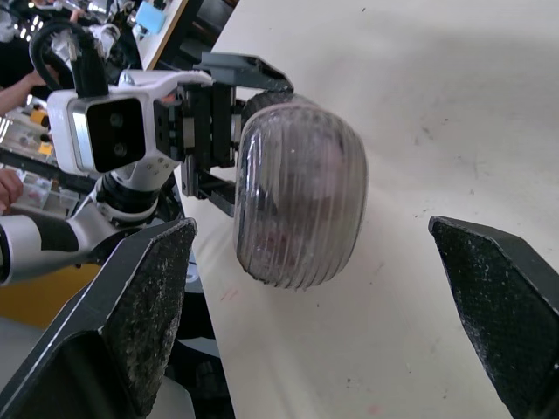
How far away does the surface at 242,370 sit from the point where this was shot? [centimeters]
around 29.0 centimeters
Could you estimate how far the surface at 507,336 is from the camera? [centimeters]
around 6.8 centimeters
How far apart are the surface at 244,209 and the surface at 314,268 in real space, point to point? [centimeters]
around 3.2 centimeters
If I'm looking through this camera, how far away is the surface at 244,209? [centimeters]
around 11.6 centimeters
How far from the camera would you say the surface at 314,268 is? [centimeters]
around 12.0 centimeters
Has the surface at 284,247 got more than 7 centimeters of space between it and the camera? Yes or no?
yes
